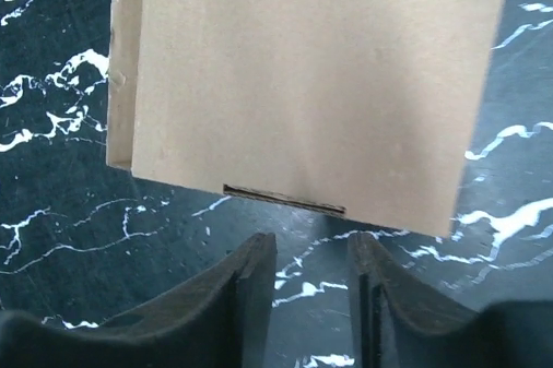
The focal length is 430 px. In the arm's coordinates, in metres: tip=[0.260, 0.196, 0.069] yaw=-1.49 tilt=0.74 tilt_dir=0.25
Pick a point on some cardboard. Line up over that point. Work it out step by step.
Cardboard: at (310, 61)
Spot straight below the gripper: (329, 210)
Error right in the picture: about -0.003 m
Error up in the picture: about 0.062 m
Picture right, in the arm's axes = (cos(yaw), sin(yaw)) = (cos(-1.49), sin(-1.49)) = (0.081, -0.997)
Picture up, in the arm's axes = (-sin(yaw), cos(yaw)) = (0.997, 0.081)
Move = error right * picture right + error up * picture up = -0.003 * (0.081, -0.997) + 0.062 * (0.997, 0.081) = (0.062, 0.008) m
New position = tip + move = (0.260, 0.196) + (0.062, 0.008) = (0.322, 0.204) m
Length of the move = sqrt(0.062^2 + 0.008^2) = 0.063 m
Lined up before the move (within 0.02 m)? 0.063 >= 0.02, so no
